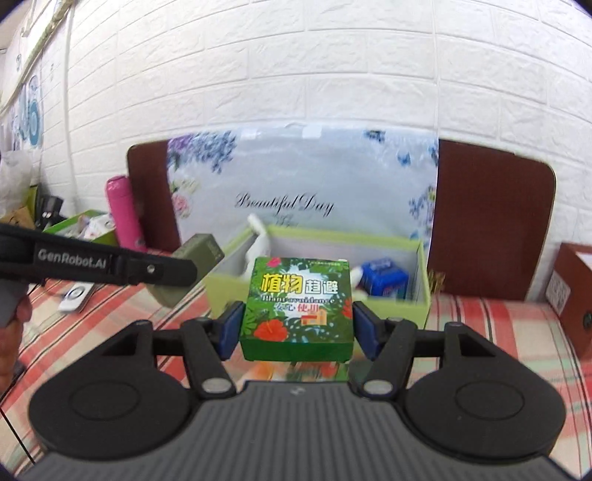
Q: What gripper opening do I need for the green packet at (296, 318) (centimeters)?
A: 5.2 cm
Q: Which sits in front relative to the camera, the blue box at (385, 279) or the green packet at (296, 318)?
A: the green packet
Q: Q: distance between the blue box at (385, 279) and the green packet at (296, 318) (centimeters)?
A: 26.3 cm
